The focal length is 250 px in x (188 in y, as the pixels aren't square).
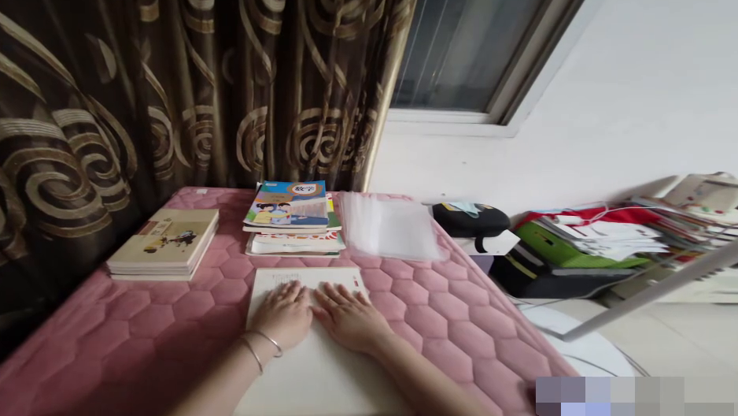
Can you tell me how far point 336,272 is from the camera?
52.5 centimetres

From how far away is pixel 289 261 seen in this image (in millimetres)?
522

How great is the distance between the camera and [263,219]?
1.716 ft

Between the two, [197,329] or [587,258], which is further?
[587,258]

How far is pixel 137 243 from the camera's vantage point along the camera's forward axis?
0.405m

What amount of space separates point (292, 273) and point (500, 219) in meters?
0.941

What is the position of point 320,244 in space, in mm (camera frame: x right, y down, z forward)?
(-111, 109, 560)

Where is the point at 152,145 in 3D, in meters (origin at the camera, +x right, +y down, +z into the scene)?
(-0.521, -0.203, 0.480)

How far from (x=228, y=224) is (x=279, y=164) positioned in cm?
32.2

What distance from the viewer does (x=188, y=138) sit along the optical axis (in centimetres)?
58.3

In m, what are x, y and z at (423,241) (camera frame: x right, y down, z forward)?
(0.120, 0.106, 0.661)

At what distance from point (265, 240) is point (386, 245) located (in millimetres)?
281

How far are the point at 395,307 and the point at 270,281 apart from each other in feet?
0.769

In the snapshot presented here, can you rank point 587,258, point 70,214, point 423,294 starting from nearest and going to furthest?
1. point 70,214
2. point 423,294
3. point 587,258

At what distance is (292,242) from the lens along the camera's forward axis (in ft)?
1.783

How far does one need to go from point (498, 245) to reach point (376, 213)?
75.2 centimetres

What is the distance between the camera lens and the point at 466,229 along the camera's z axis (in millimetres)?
1096

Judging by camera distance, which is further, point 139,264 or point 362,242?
point 362,242

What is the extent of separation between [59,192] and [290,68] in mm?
602

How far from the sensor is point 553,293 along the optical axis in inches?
57.43

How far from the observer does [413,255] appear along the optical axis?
0.620m

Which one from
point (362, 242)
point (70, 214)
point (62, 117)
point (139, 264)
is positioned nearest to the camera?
point (62, 117)
